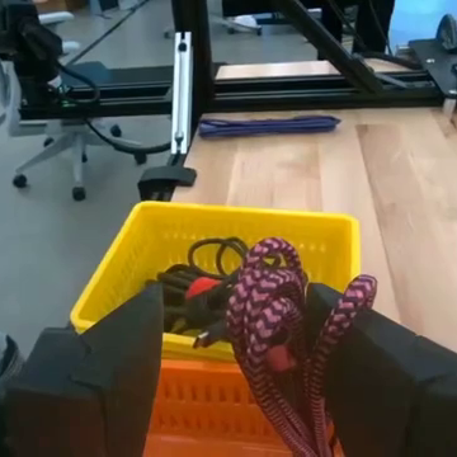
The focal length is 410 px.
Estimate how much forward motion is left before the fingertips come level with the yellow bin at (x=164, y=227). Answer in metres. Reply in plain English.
Along the tool axis, the yellow bin sits beyond the tool tip by 0.186 metres.
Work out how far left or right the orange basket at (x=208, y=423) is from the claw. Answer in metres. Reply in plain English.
Relative to the jaws, the side-to-side position of the orange basket at (x=208, y=423) is 0.005 metres to the left.
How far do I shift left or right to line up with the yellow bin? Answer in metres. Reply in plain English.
The off-center distance of the yellow bin from the gripper centerline is 0.036 metres to the left.
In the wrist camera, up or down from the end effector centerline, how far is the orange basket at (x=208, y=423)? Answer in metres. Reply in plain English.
In the end effector frame, the vertical misalignment between the approach axis and the orange basket at (x=208, y=423) is 0.114 metres down.
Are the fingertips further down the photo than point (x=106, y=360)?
No.
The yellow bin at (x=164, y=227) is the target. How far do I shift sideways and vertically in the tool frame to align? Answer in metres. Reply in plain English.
To center the yellow bin at (x=164, y=227) on the tool axis, the gripper moves 0.036 metres to the left and 0.047 metres down.
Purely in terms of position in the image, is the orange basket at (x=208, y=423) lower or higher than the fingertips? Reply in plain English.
The orange basket at (x=208, y=423) is lower in the image.
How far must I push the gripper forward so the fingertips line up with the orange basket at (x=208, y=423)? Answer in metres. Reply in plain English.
The remaining forward travel before the fingers are even with the orange basket at (x=208, y=423) is 0.070 metres.
